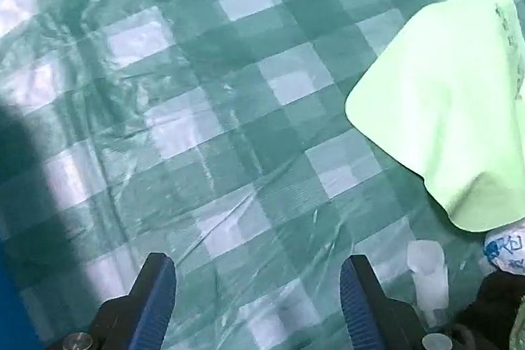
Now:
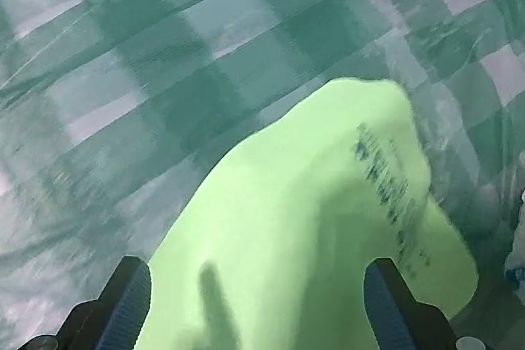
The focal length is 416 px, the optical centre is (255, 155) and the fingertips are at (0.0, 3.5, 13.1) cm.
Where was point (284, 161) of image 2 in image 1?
[458, 15]
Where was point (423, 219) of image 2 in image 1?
out of view
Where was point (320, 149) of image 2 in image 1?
[476, 12]
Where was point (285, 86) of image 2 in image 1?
out of view
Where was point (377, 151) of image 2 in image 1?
[504, 18]
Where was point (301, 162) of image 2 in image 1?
[468, 17]
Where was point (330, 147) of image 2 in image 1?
[481, 12]
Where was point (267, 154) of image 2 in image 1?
[447, 10]
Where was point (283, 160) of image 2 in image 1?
[457, 14]
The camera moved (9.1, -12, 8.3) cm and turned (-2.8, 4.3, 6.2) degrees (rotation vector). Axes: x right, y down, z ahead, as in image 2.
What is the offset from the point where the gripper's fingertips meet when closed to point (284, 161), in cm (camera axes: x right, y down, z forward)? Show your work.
Match in image 1: (458, 15)
Lens distortion: too large to triangulate
Depth ≈ 15.3 cm
Right of the camera = (x − centre x) × depth / focal length = (284 − 255) × 15.3 / 416 = 1.1 cm
Down from the camera = (y − centre y) × depth / focal length = (161 − 155) × 15.3 / 416 = 0.2 cm
Offset = (right, down, depth) − fingertips = (1.1, 0.2, 15.3) − (0.0, 3.5, 13.1) = (1.1, -3.3, 2.2) cm
Between the fingers? no
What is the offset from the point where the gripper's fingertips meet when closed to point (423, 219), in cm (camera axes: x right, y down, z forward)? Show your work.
Match in image 1: out of view, so can't triangulate
Depth ≈ 17.8 cm
Right of the camera ≈ 7.7 cm
Down from the camera ≈ 2.9 cm
Offset = (right, down, depth) − fingertips = (7.7, 2.9, 17.8) − (0.0, 3.5, 13.1) = (7.7, -0.6, 4.7) cm
Between the fingers? no
